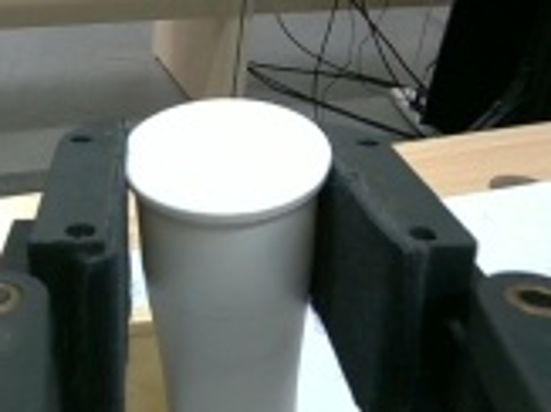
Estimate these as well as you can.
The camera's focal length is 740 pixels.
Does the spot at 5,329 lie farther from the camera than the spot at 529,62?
no
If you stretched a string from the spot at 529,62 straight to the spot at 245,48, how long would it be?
Straight line: 64.1 cm.
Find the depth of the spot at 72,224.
Around 7.8 cm.
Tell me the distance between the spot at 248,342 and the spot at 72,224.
Straight line: 3.4 cm.
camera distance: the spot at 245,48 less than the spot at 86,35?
yes
